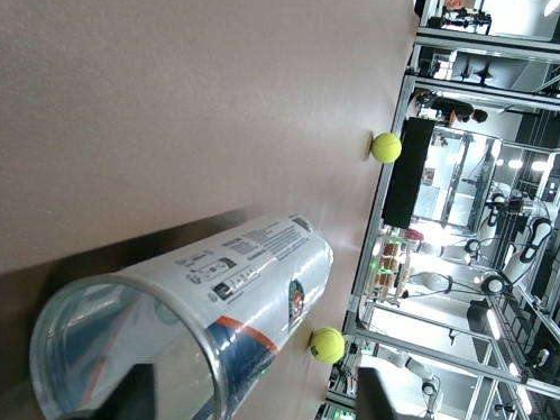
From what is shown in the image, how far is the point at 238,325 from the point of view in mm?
166

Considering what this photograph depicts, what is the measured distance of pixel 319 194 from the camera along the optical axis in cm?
57.4

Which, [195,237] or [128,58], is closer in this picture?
[128,58]

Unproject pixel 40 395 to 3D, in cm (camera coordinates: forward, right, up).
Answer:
(15.6, -8.8, -6.8)

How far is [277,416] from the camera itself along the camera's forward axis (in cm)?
66.2

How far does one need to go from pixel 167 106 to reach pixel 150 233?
0.061 meters

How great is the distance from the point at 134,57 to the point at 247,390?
0.139 m

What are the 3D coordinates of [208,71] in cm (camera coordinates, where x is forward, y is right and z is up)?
(23.0, -3.7, 7.2)

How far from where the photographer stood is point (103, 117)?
0.164 meters

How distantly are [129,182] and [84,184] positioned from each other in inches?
1.06

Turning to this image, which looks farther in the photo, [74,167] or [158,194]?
[158,194]

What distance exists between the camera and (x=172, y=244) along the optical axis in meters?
0.235

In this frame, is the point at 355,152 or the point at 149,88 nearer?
the point at 149,88

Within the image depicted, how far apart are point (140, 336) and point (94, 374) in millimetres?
33

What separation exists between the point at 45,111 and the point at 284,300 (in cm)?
13.1

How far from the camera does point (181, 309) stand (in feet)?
0.481

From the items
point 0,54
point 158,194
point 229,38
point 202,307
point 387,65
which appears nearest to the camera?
point 0,54

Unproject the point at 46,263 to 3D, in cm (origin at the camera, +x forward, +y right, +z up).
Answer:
(15.2, -8.2, -1.9)

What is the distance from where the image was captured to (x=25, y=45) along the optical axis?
0.418ft

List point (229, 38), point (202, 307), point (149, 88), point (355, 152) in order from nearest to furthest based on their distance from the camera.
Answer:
point (202, 307) < point (149, 88) < point (229, 38) < point (355, 152)

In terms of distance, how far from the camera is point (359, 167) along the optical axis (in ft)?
2.916

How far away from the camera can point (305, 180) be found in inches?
19.14

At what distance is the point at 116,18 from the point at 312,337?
743 mm
